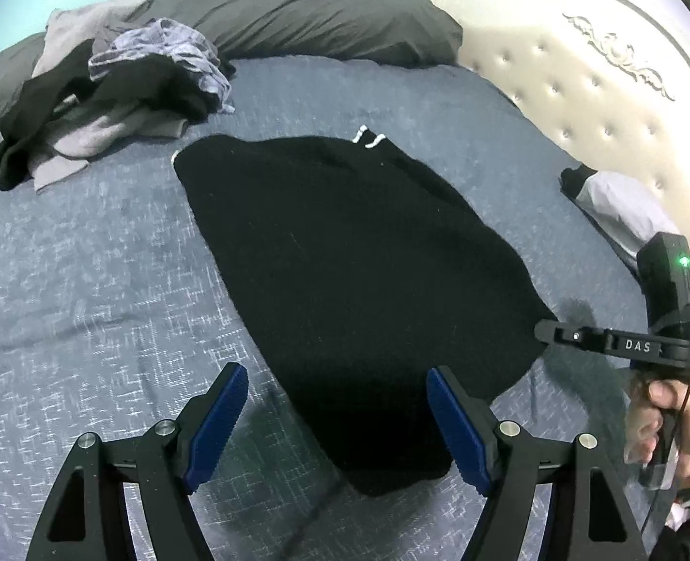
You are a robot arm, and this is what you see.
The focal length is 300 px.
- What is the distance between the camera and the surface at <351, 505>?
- 0.140 m
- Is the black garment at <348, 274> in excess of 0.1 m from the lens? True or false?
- True
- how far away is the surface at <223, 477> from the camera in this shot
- 0.130 m
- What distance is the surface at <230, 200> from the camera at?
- 0.210 m
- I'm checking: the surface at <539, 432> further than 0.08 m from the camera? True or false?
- True
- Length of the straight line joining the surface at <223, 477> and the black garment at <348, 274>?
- 0.152 m
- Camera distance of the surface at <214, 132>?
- 0.318 m
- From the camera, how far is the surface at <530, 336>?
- 0.208 m
